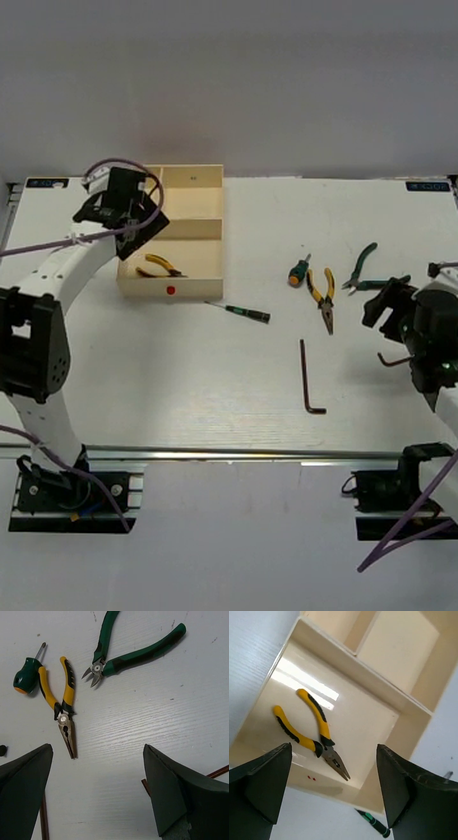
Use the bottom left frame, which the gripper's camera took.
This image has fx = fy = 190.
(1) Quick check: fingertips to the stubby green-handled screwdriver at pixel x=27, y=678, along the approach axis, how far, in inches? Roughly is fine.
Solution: Around 7 inches
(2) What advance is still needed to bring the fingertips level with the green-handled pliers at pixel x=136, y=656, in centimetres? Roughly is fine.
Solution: Around 16 centimetres
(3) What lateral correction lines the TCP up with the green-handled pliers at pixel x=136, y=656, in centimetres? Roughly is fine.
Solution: 5 centimetres right
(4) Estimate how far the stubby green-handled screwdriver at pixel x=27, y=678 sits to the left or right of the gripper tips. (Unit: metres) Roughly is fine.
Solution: 0.12 metres left
